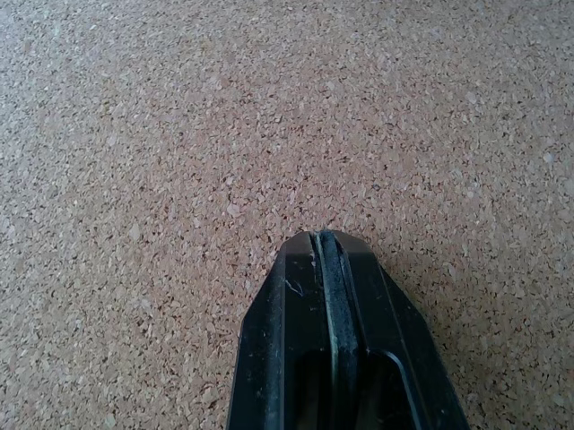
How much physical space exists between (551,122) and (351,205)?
72 mm

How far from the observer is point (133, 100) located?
0.446ft

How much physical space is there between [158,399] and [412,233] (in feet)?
0.29

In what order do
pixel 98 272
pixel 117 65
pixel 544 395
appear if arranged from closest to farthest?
pixel 544 395 → pixel 98 272 → pixel 117 65

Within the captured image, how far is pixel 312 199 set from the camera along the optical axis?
11.4 centimetres

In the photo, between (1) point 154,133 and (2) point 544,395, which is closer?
(2) point 544,395

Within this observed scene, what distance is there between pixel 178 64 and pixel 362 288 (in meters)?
0.12

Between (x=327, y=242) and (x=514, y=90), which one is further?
(x=514, y=90)

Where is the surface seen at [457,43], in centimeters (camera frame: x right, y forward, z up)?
(6.3, 13.0, 6.4)

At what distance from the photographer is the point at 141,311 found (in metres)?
0.11

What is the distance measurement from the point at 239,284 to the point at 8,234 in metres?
0.09

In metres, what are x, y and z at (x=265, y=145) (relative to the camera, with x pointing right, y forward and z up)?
(-0.007, 0.123, 0.025)

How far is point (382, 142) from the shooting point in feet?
0.39

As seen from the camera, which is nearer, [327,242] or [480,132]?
[327,242]

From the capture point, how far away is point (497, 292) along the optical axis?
0.10m

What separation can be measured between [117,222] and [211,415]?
6.8 centimetres

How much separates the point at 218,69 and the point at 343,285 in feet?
0.34

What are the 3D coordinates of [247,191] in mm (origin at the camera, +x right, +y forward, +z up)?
(-13, 118, 8)

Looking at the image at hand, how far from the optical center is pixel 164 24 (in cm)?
14.8

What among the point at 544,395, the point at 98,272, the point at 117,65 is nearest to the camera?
the point at 544,395

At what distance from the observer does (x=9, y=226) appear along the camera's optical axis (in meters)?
0.12

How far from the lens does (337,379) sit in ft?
0.20

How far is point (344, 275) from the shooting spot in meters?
0.07
